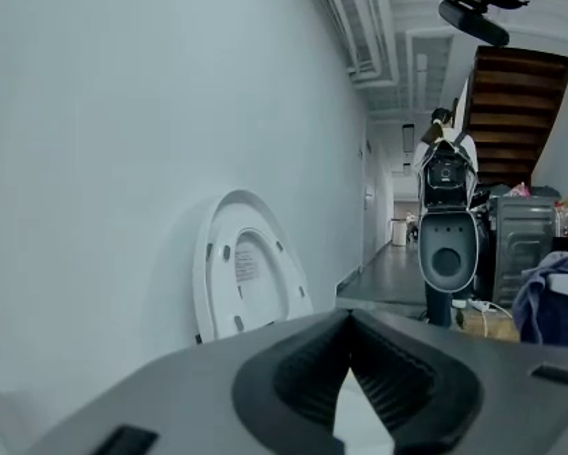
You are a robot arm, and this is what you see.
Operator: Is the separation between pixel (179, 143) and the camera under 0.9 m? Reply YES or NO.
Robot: YES.
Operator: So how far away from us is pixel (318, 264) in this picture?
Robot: 1.35 m.
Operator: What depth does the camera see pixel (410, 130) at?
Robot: 2.66 m.
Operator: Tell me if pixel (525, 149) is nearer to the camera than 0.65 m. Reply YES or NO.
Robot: NO.
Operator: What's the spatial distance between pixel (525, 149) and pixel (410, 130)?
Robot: 1.81 m.
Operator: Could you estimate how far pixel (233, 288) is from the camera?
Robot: 0.52 m.
